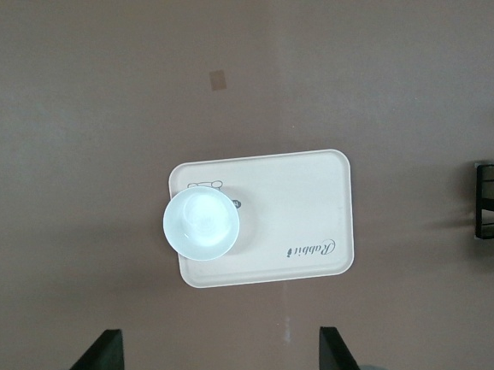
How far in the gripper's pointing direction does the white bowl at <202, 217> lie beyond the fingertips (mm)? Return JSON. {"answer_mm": 395}
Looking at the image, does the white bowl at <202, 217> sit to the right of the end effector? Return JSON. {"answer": false}
